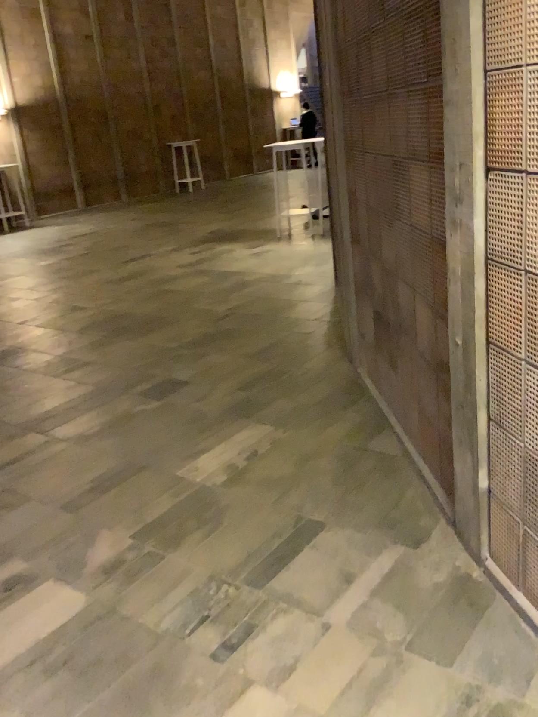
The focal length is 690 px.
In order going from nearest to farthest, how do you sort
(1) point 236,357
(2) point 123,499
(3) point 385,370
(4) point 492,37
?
1. (4) point 492,37
2. (2) point 123,499
3. (3) point 385,370
4. (1) point 236,357

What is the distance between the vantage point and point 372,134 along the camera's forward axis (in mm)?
2931

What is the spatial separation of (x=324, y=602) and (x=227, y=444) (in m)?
1.28

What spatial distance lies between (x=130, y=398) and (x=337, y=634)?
91.7 inches

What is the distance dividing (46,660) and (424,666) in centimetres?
114

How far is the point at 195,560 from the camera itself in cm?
256

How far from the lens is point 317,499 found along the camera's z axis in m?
2.86

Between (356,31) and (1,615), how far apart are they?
8.95ft

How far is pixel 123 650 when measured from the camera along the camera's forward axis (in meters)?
2.17

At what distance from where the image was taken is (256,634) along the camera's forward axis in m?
2.17

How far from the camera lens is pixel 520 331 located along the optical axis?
71.7 inches

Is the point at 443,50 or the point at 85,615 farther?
the point at 85,615

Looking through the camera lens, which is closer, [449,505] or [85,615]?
[85,615]

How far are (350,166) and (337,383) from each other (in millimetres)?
1267

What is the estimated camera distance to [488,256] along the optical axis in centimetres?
191

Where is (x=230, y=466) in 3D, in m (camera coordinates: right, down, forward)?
(-0.18, 0.50, 3.20)

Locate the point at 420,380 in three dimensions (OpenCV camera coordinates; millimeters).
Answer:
(611, 85, 2765)

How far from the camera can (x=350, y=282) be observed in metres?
3.74

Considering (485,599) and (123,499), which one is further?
(123,499)

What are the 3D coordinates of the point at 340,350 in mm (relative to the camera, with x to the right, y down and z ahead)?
(461, -51, 4444)

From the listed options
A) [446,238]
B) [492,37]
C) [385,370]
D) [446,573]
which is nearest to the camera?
[492,37]

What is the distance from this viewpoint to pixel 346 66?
3.22 metres

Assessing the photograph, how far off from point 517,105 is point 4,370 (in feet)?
13.7
